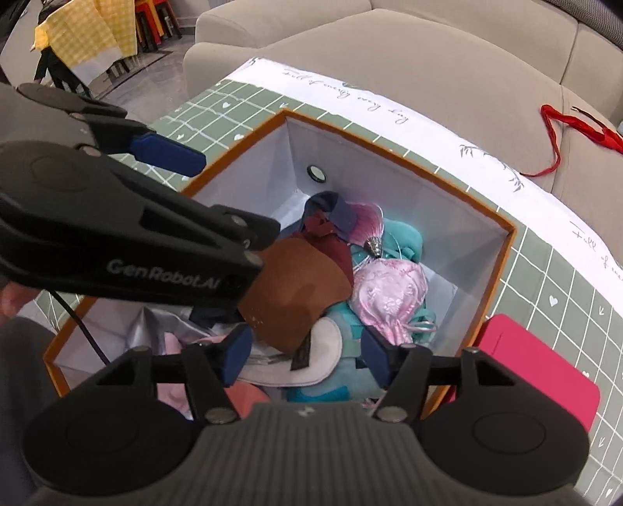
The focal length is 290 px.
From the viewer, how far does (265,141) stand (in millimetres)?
237

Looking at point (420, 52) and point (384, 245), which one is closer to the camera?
point (384, 245)

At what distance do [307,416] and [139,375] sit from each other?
48 mm

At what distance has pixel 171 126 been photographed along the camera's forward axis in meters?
0.427

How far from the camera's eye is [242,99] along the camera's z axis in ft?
1.449

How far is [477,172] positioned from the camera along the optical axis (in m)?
0.334

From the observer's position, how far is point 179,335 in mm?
229

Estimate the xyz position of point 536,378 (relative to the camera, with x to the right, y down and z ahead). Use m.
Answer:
(0.130, 0.066, 0.117)

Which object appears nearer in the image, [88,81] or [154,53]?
[88,81]

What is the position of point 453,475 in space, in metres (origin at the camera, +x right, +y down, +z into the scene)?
(0.026, 0.037, 0.036)

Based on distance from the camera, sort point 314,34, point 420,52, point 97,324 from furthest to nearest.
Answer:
1. point 314,34
2. point 420,52
3. point 97,324

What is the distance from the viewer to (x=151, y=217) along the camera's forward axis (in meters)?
0.070

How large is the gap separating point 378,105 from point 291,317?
0.368m

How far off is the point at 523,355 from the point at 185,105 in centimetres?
59.8

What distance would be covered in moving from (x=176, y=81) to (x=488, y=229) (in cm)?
181.4

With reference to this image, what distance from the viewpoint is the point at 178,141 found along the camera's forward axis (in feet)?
1.324

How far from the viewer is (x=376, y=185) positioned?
23.7cm

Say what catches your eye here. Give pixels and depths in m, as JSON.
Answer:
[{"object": "pink flat case", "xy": [537, 373], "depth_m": 0.118}, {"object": "orange-rimmed box", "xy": [506, 250], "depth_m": 0.156}, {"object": "pink satin pouch", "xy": [389, 291], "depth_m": 0.209}]
